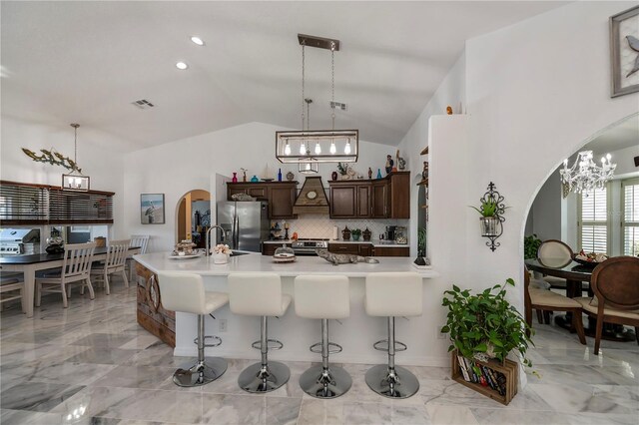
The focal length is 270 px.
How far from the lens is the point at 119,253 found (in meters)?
5.40

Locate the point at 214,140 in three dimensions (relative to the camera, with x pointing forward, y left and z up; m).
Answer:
(6.41, 2.52, 1.73)

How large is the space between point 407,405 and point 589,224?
6143 mm

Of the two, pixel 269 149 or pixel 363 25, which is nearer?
pixel 363 25

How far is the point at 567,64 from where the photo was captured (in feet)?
7.11

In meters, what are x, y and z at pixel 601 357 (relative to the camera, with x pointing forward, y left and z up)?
(2.77, -2.91, -1.50)

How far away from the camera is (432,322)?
2650mm

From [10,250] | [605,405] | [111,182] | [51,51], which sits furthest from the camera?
[111,182]

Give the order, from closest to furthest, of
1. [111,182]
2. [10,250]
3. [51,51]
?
[51,51] < [10,250] < [111,182]

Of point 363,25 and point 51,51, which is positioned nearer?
point 363,25

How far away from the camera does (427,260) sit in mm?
2660

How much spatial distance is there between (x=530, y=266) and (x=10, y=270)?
7.57 meters

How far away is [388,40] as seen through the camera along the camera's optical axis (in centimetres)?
252

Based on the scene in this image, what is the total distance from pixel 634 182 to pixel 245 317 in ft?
23.2

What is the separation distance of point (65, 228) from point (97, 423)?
5.49 meters

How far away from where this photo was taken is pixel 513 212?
2350mm

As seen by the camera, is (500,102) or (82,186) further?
(82,186)

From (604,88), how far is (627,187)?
185 inches

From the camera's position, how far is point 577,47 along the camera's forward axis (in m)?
2.13

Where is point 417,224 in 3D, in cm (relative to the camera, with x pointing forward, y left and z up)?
(469, -172, -22)

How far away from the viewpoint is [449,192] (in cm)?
257

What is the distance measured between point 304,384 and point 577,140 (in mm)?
3019

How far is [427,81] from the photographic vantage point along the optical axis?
3150mm
